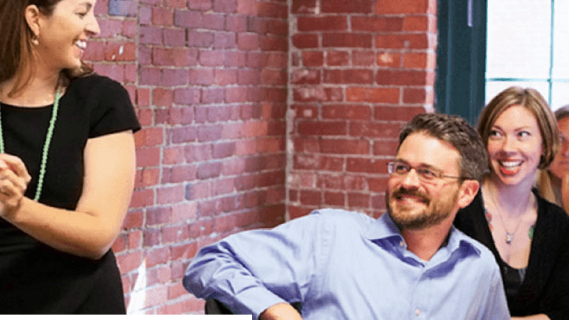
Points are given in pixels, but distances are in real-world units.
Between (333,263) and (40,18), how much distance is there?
0.95 metres

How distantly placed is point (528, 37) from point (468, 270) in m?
0.64

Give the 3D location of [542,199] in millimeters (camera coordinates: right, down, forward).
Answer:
(685, 104, 2671)

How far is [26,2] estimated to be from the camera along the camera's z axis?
8.16 ft

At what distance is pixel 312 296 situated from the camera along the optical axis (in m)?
2.53

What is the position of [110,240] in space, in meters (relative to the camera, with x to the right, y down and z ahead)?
(-0.45, 0.21, 2.59)

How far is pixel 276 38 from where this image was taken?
110 inches

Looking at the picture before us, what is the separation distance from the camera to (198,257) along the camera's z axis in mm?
2585

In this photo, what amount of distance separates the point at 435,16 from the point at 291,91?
447mm

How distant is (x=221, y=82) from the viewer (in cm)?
277

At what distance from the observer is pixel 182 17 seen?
2697 millimetres

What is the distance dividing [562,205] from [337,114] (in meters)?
0.65

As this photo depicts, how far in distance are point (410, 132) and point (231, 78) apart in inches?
20.9

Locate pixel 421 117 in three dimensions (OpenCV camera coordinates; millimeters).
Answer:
(358, -110, 2619)

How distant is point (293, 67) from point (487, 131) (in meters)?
0.57

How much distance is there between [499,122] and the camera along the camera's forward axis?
103 inches

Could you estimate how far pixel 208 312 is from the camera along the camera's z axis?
2522 millimetres

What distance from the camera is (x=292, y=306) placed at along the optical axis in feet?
8.27
